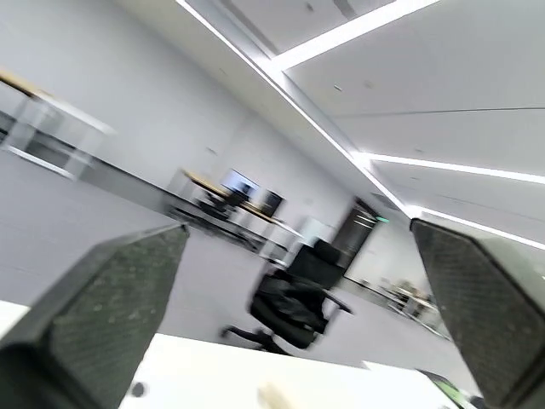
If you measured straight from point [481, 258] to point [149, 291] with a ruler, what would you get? around 8.5 cm
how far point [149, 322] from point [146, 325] around 0.2 cm
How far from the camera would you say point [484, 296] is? around 6.2 cm
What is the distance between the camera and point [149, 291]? around 7.1 cm
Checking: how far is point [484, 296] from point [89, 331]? around 8.8 cm
